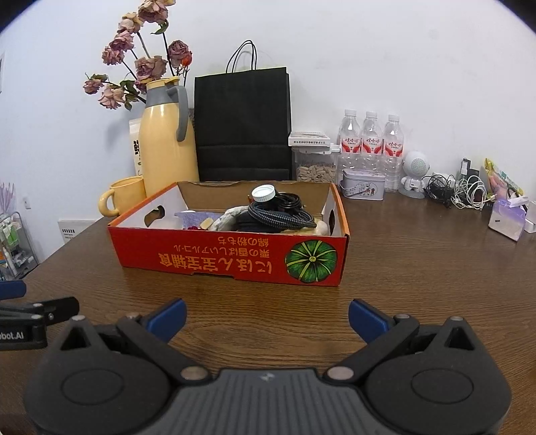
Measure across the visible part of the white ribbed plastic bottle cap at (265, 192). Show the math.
Real size ≈ 3.0 cm
Endpoints: (252, 197), (275, 189)
Apparent size = √((275 − 252)² + (197 − 189)²) = 24 px
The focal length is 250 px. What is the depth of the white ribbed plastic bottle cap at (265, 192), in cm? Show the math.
Distance = focal length × real size ÷ apparent size = 250 × 3.0 ÷ 24 = 31.2 cm
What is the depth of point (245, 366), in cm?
20.3
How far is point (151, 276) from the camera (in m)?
0.325
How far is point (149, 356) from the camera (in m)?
0.060
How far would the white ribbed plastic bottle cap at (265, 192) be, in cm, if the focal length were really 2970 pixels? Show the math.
Distance = focal length × real size ÷ apparent size = 2970 × 3.0 ÷ 24 = 371.2 cm
